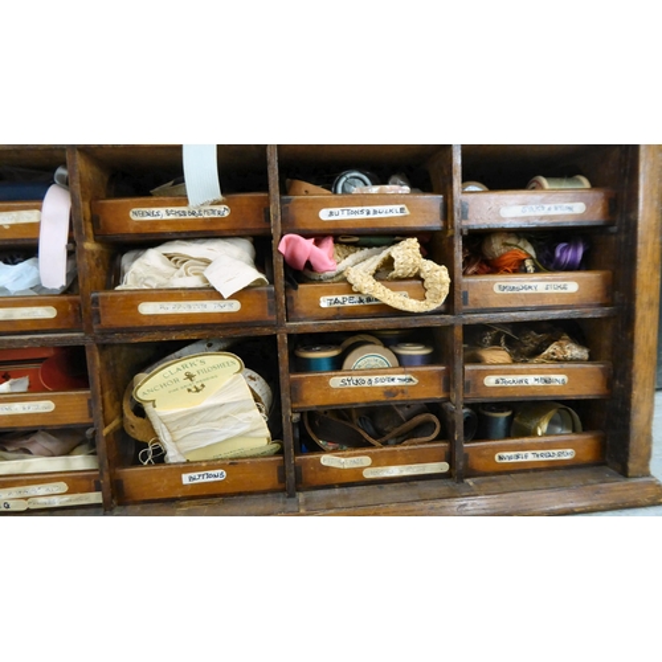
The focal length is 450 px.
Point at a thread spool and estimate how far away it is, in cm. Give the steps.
Location: (544, 420)
Edge pixels: (513, 421), (579, 419)
Size in pixels = sqrt((579 - 513)**2 + (421 - 419)**2) = 66 px
Real size ~ 4.4 cm
Distance = focal length * real size / size in pixels = 450 * 4.4 / 66 = 30.0 cm
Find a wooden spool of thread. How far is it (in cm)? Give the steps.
Location: (558, 183)
Edge pixels: (527, 184), (589, 182)
Size in pixels = sqrt((589 - 527)**2 + (184 - 182)**2) = 62 px
Real size ~ 3.8 cm
Distance = focal length * real size / size in pixels = 450 * 3.8 / 62 = 27.6 cm
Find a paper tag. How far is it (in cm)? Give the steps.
Location: (187, 380)
Edge pixels: (135, 397), (241, 360)
Size in pixels = sqrt((241 - 135)**2 + (397 - 360)**2) = 112 px
Real size ~ 6.4 cm
Distance = focal length * real size / size in pixels = 450 * 6.4 / 112 = 25.7 cm
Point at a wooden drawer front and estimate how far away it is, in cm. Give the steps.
Location: (182, 216)
Edge pixels: (93, 217), (269, 215)
Size in pixels = sqrt((269 - 93)**2 + (217 - 215)**2) = 176 px
Real size ~ 9.9 cm
Distance = focal length * real size / size in pixels = 450 * 9.9 / 176 = 25.3 cm
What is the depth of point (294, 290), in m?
0.260
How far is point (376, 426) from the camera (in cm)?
29.7
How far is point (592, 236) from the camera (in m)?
0.291
